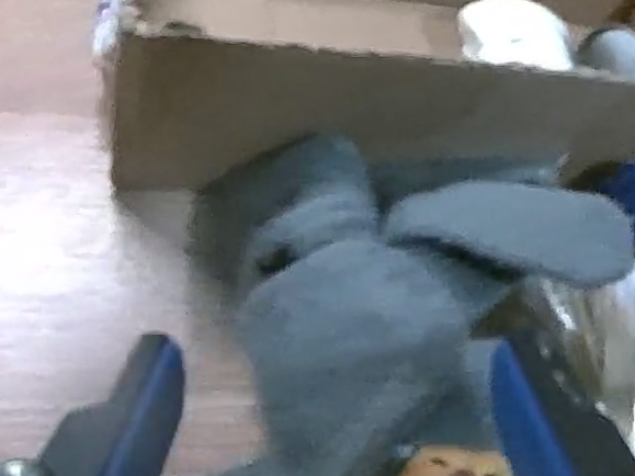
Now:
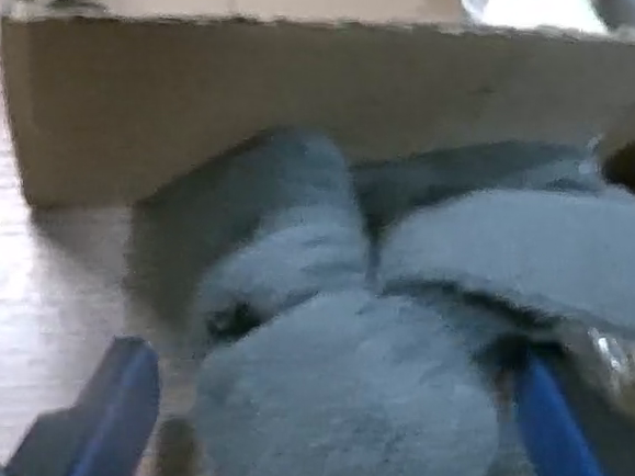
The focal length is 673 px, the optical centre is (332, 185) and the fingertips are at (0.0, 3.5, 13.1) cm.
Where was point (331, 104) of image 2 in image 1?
[356, 116]
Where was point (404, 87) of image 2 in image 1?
[411, 105]
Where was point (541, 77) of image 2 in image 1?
[513, 102]
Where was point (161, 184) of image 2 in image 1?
[220, 173]
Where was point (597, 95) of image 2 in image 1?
[558, 119]
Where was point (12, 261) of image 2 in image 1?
[98, 225]
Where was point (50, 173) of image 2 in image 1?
[137, 160]
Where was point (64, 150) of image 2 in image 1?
[151, 141]
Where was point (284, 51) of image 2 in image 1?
[325, 72]
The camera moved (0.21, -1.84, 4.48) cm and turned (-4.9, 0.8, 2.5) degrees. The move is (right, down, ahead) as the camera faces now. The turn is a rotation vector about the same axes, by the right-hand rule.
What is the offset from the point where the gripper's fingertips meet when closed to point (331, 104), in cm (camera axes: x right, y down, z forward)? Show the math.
In image 1: (356, 116)
Lens distortion: small
Without the rotation = (356, 116) rotated by (4.9, -0.8, -2.5) degrees = (343, 56)
Shift in y = 56 - 104 = -48 px
Pixels from centre = 56 - 185 = -129 px
Depth = (focal length · move down - pixels from centre · move ahead) / shift = (673 · (-1.84) - (-129) · 4.48) / (-48) = (-1238.32 - (-577.92)) / (-48) = -660.4 / (-48) = 13.8 cm
Right of the camera = (x - centre x) · depth / focal length = (331 - 332) · 13.8 / 673 = 0.0 cm
Down from the camera = (y - centre y) · depth / focal length = (104 - 185) · 13.8 / 673 = -1.7 cm
Offset = (right, down, depth) - fingertips = (0.0, -1.7, 13.8) - (0.0, 3.5, 13.1) = (0.0, -5.2, 0.7) cm
If I closed now, would that point be between the fingertips? no
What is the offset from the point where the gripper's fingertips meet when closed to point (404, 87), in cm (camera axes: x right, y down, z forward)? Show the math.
In image 1: (411, 105)
Lens distortion: small
Without the rotation = (411, 105) rotated by (4.9, -0.8, -2.5) degrees = (398, 43)
Shift in y = 43 - 87 = -44 px
Pixels from centre = 43 - 185 = -142 px
Depth = (focal length · move down - pixels from centre · move ahead) / shift = (673 · (-1.84) - (-142) · 4.48) / (-44) = (-1238.32 - (-636.16)) / (-44) = -602.16 / (-44) = 13.7 cm
Right of the camera = (x - centre x) · depth / focal length = (404 - 332) · 13.7 / 673 = 1.5 cm
Down from the camera = (y - centre y) · depth / focal length = (87 - 185) · 13.7 / 673 = -2.0 cm
Offset = (right, down, depth) - fingertips = (1.5, -2.0, 13.7) - (0.0, 3.5, 13.1) = (1.5, -5.5, 0.6) cm
If I closed now, would that point be between the fingertips? no
